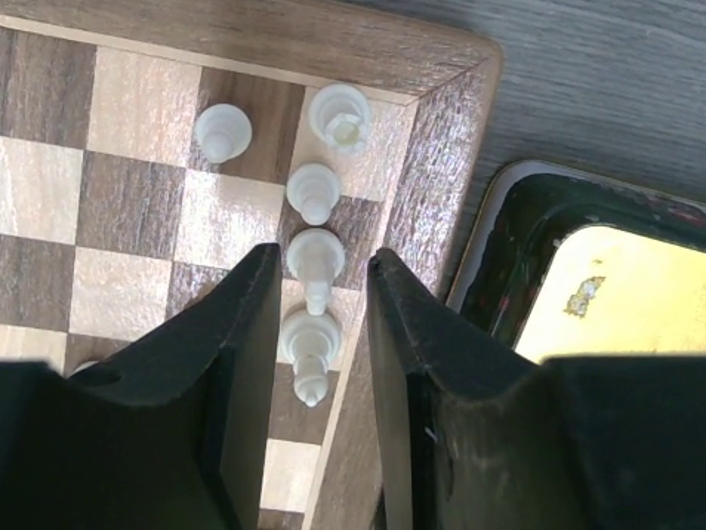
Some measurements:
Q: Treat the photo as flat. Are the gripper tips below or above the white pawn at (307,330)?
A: above
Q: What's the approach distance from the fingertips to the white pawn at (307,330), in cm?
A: ~1.0 centimetres
